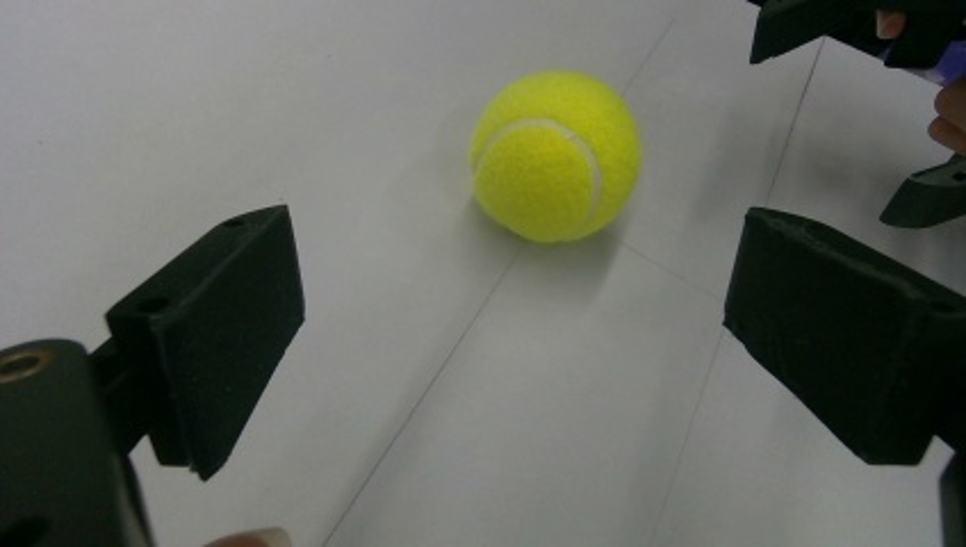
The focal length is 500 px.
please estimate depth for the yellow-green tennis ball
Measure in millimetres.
166
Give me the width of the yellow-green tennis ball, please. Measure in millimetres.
63
